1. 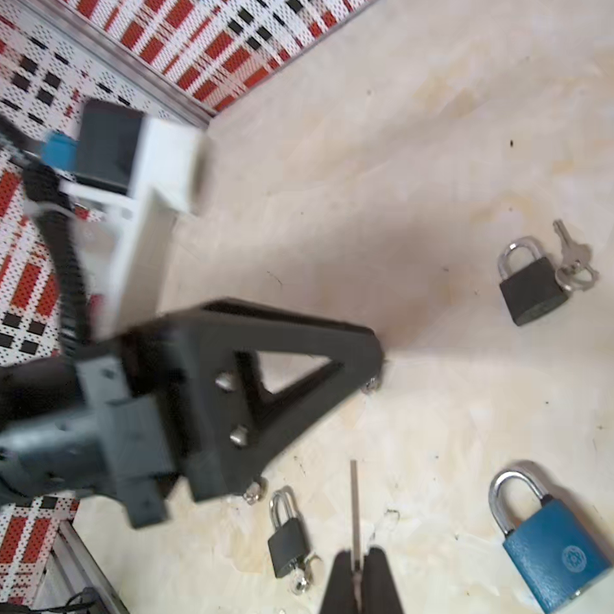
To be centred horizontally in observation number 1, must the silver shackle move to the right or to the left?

left

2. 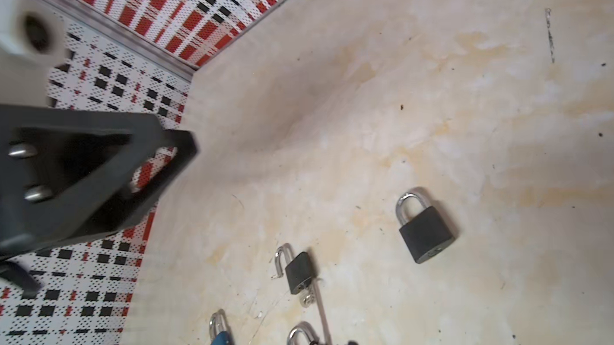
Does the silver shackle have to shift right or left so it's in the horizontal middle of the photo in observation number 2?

left

